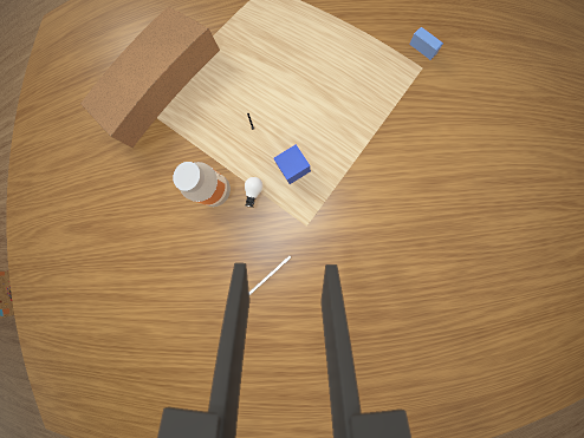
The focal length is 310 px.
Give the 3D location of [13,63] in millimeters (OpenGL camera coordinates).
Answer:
(-1955, 1130, -1331)

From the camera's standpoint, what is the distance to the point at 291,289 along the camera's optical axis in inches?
14.36

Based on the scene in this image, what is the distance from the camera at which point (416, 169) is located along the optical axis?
1.192 ft

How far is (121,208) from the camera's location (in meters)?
0.392

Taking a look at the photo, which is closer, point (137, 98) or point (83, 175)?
point (137, 98)

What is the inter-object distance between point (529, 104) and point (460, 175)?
0.632 feet

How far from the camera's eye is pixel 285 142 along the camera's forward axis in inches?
14.90

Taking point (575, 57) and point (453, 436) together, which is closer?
point (453, 436)

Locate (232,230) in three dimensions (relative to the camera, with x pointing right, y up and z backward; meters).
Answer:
(-0.074, -0.014, -0.376)

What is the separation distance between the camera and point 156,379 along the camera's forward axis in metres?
0.370

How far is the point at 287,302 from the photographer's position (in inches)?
14.33

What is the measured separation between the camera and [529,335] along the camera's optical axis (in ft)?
1.085

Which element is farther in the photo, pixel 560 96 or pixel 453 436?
pixel 560 96

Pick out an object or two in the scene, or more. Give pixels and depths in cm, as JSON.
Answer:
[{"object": "cube", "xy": [292, 164], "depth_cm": 34.4}, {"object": "box", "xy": [149, 74], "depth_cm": 34.3}, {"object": "bottle", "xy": [201, 183], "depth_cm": 30.2}, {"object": "block", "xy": [426, 43], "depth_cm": 34.7}, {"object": "bulb", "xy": [252, 190], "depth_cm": 35.7}]

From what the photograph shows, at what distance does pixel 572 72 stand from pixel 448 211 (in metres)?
0.414

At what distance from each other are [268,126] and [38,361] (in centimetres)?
58.4

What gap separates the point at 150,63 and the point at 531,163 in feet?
1.807

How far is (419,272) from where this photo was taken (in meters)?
0.354
